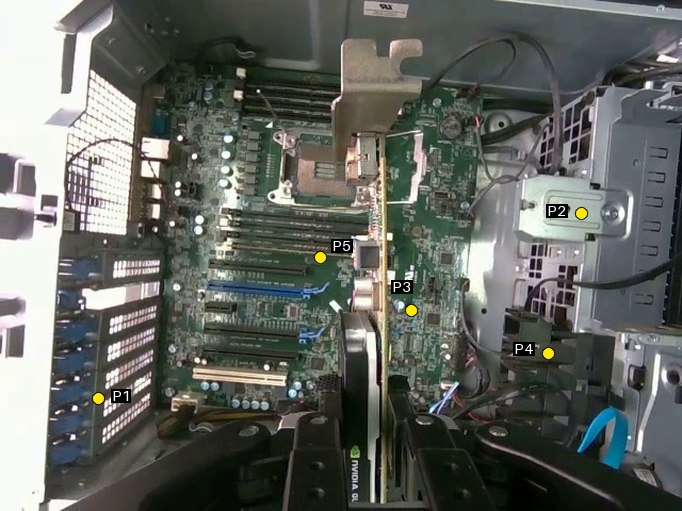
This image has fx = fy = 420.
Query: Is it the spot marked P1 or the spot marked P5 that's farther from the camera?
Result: The more distant is the spot marked P5.
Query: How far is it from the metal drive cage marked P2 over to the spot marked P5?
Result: They're about 8.7 inches apart.
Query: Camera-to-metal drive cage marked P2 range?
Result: Maybe 12.7 inches.
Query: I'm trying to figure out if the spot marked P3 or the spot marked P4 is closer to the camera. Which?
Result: I'd say the spot marked P4.
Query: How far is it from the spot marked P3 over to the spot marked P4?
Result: Just about 4.8 inches.
